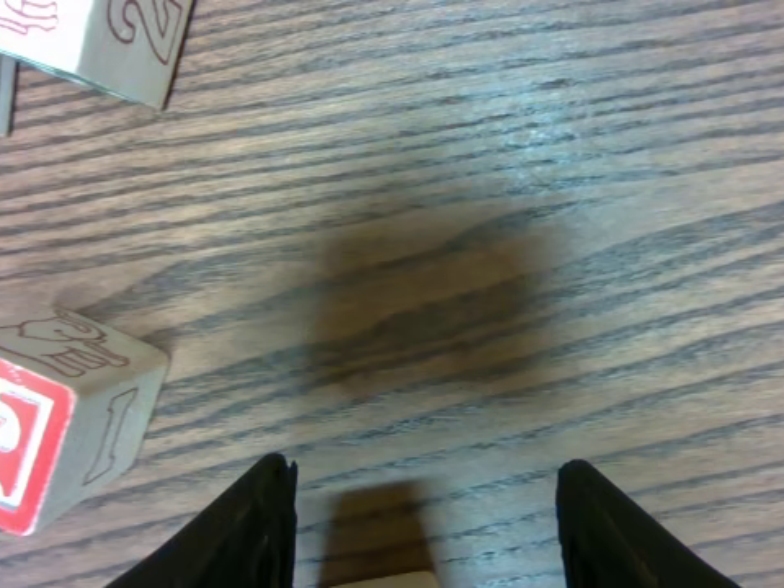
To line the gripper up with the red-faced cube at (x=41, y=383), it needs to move 6.9 cm left.
